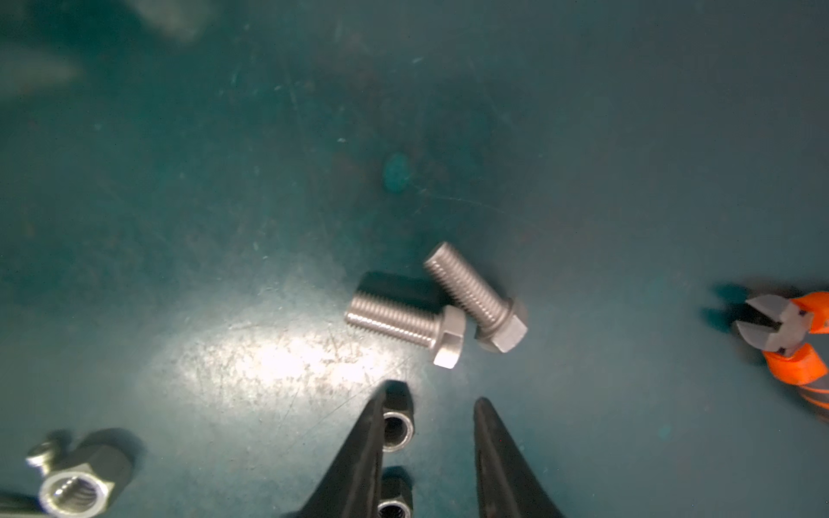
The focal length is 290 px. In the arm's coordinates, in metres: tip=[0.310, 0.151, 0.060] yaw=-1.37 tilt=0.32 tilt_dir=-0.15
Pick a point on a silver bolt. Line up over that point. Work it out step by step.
Silver bolt: pixel (398, 320)
Spot straight below the gripper: (412, 341)
Gap right in the image ≈ -0.007 m
Gap up in the image ≈ 0.018 m
Image right, in the arm's axes = (cos(yaw), sin(yaw)) = (cos(-1.37), sin(-1.37)) = (0.199, -0.980)
Image up, in the arm's axes = (-sin(yaw), cos(yaw)) = (0.980, 0.199)
Move = gap right * image right + gap up * image up = -0.007 * (0.199, -0.980) + 0.018 * (0.980, 0.199) = (0.016, 0.010) m
Target = tip + move = (0.310, 0.151) + (0.016, 0.010) = (0.326, 0.161) m
Distance to move = sqrt(0.016^2 + 0.010^2) = 0.019 m
Lined up already (within 0.02 m)? 0.019 < 0.02, so yes
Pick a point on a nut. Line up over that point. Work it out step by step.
Nut: pixel (82, 486)
Spot straight below the gripper: (412, 341)
Gap right in the image ≈ -0.141 m
Gap up in the image ≈ -0.046 m
Image right, in the arm's axes = (cos(yaw), sin(yaw)) = (cos(-1.37), sin(-1.37)) = (0.199, -0.980)
Image up, in the arm's axes = (-sin(yaw), cos(yaw)) = (0.980, 0.199)
Move = gap right * image right + gap up * image up = -0.141 * (0.199, -0.980) + (-0.046) * (0.980, 0.199) = (-0.073, 0.129) m
Target = tip + move = (0.310, 0.151) + (-0.073, 0.129) = (0.237, 0.280) m
Distance to move = sqrt((-0.073)^2 + 0.129^2) = 0.148 m
Lined up already (within 0.02 m)? 0.148 >= 0.02, so no
